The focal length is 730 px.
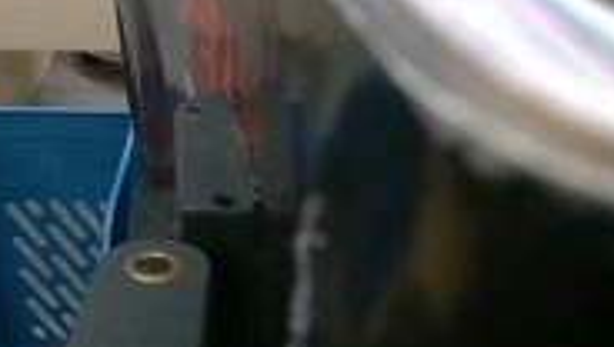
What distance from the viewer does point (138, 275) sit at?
0.238ft

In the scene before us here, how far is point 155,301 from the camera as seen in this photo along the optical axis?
0.069 metres

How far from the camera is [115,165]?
291 millimetres

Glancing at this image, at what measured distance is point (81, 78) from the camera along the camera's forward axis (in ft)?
6.417

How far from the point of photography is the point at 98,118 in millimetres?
277

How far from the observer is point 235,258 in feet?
0.289
